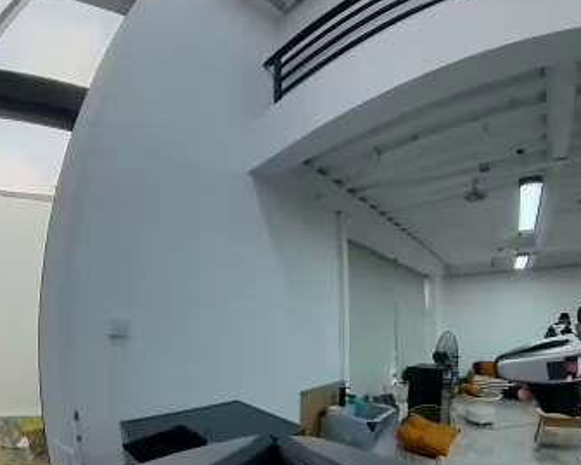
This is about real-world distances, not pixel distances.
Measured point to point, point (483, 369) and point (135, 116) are 5.62 m apart.
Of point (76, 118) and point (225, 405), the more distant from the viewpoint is point (76, 118).
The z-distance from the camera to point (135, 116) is 1.35 m.
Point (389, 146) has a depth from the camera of 1.84 m.
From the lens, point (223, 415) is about 0.87 m away.
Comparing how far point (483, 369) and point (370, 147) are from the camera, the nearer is point (370, 147).
